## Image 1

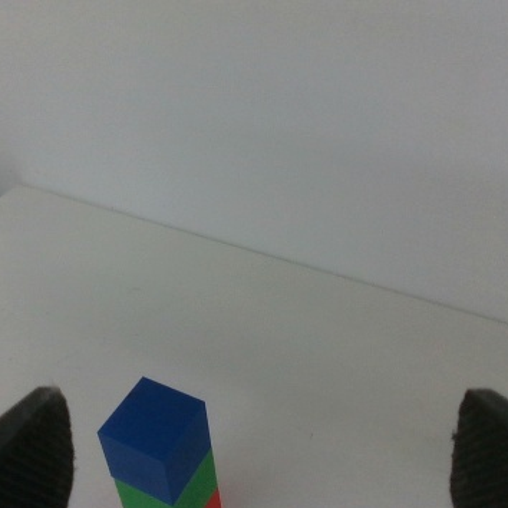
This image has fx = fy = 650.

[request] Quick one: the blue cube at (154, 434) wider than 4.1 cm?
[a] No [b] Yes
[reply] [b] Yes
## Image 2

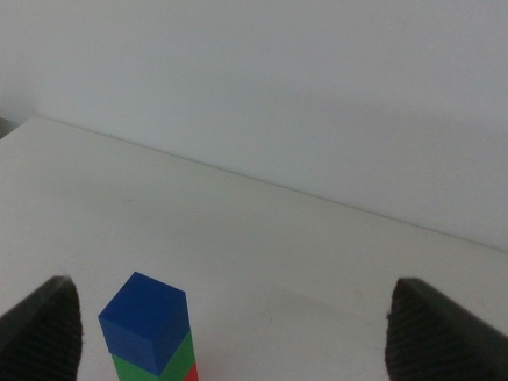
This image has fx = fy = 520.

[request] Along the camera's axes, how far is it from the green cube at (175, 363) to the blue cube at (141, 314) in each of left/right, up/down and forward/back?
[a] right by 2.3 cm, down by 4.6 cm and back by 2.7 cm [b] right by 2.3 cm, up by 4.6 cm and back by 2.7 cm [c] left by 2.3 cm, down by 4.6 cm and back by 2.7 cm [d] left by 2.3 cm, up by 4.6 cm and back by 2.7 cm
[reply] [d] left by 2.3 cm, up by 4.6 cm and back by 2.7 cm
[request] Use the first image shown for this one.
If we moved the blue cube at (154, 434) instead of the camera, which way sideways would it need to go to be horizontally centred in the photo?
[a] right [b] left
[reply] [a] right
